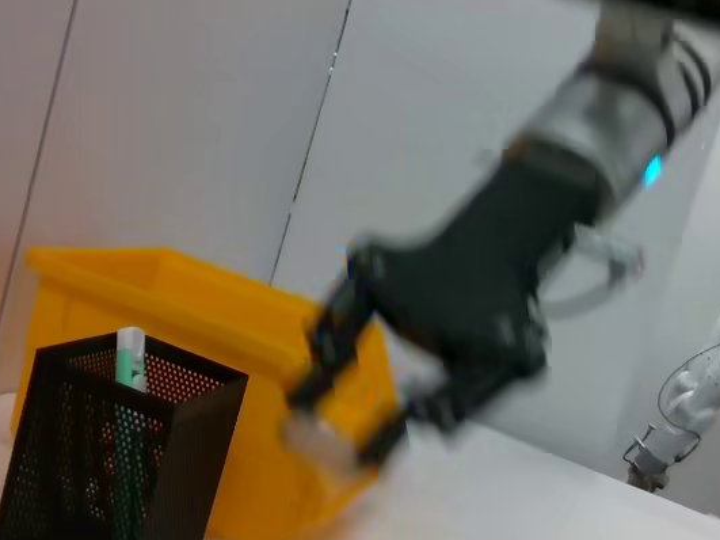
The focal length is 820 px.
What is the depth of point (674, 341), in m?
2.39
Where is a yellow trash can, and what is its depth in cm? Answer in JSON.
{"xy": [277, 502], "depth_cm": 44.7}
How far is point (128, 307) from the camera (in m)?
0.47
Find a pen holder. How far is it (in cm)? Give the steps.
Pixel: (114, 471)
Endpoints: (15, 444), (214, 493)
Apparent size = sqrt((214 - 15)^2 + (493 - 444)^2) = 205 px
Physical size: about 9.5 cm
Depth = focal length * physical size / apparent size = 820 * 9.5 / 205 = 38.0 cm
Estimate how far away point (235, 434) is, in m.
0.45
